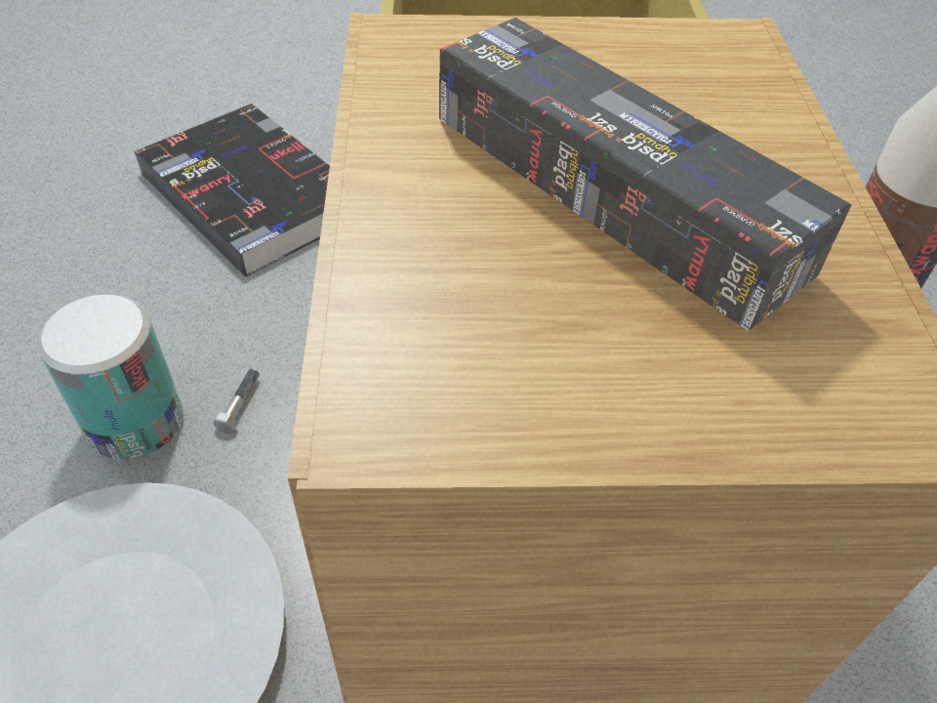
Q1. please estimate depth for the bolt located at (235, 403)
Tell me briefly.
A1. About 0.652 m.

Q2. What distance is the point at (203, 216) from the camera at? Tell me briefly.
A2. About 0.775 m.

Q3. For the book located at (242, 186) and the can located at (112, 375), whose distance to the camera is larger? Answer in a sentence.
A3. It's the book.

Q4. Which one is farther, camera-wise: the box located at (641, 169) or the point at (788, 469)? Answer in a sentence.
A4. The box located at (641, 169), it's more distant.

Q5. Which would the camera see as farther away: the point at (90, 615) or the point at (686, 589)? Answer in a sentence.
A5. The point at (90, 615) is more distant.

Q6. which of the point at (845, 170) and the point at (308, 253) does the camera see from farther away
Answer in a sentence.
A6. The farther one is the point at (308, 253).

